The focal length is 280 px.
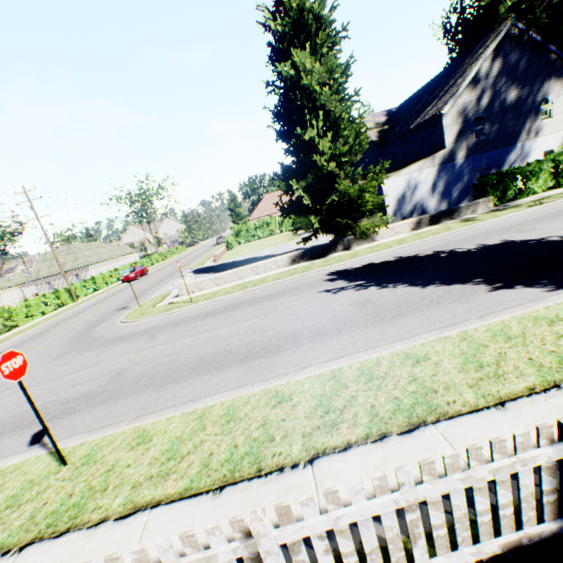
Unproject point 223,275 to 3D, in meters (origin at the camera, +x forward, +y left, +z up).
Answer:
(17.14, 3.51, 0.35)

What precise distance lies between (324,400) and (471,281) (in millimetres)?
6292

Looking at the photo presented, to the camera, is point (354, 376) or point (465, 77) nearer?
point (354, 376)

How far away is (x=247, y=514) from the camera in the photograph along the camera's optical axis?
11.1 ft

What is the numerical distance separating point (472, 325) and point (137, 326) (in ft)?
43.8

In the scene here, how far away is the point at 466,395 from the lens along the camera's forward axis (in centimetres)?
420

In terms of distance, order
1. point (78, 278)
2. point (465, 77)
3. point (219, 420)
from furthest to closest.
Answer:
point (78, 278), point (465, 77), point (219, 420)

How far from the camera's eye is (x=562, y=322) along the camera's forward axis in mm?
5223

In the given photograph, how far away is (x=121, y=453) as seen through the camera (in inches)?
198

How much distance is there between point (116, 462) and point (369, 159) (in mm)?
35071

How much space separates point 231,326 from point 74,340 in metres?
9.70

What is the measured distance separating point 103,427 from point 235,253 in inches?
1153

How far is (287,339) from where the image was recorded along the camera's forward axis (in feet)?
25.9

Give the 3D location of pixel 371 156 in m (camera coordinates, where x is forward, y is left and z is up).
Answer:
(31.66, -10.14, 14.10)

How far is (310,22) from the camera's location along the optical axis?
14.6 m

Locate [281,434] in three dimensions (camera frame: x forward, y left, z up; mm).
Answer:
(4449, 7, -2412)

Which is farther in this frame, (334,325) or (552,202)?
(552,202)

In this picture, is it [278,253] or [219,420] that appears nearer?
[219,420]

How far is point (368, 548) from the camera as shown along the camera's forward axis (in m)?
2.32

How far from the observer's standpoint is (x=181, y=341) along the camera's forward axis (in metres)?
9.96

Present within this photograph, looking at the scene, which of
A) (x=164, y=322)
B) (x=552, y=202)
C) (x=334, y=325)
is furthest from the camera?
(x=552, y=202)

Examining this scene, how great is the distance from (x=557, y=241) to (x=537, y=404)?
8.77 meters

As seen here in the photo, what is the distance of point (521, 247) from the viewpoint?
9.87 m
